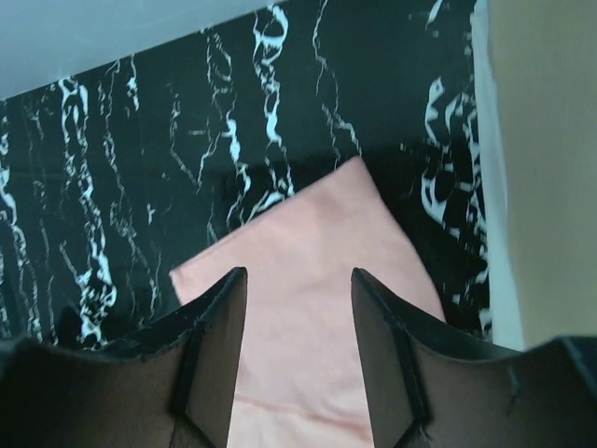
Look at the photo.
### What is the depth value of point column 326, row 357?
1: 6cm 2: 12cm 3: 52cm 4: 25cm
4

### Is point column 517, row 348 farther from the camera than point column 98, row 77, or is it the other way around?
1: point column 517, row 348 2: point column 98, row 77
2

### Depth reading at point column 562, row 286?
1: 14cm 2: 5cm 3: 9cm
1

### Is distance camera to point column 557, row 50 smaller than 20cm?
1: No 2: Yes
2

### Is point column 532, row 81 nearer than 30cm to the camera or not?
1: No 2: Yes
2

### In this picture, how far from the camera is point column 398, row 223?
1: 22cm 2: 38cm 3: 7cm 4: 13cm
1

